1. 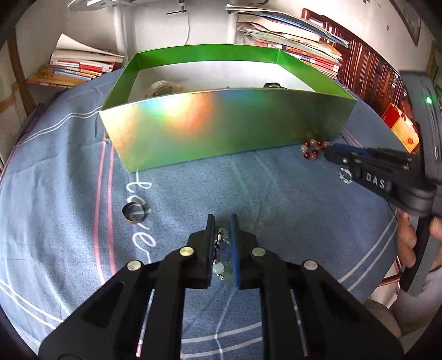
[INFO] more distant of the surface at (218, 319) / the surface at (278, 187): the surface at (278, 187)
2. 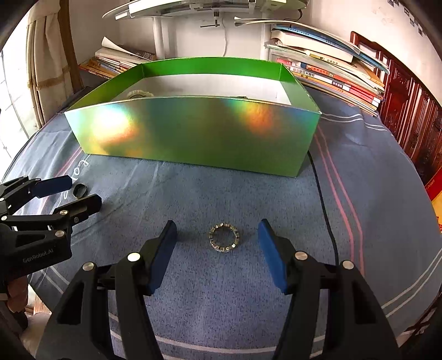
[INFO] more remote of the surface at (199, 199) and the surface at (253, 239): the surface at (199, 199)
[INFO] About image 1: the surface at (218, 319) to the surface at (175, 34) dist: 26.2 inches
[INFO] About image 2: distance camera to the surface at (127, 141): 6.2 inches
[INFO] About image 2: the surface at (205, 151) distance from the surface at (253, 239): 3.3 inches
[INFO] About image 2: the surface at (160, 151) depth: 6.3 inches
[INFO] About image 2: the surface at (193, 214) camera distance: 5.3 inches
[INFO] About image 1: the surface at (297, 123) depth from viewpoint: 6.2 inches
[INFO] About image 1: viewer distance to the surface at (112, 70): 12.6 inches
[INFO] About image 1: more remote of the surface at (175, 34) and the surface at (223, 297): the surface at (175, 34)
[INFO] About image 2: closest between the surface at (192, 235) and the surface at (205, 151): the surface at (192, 235)
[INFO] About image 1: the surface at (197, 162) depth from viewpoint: 6.5 inches
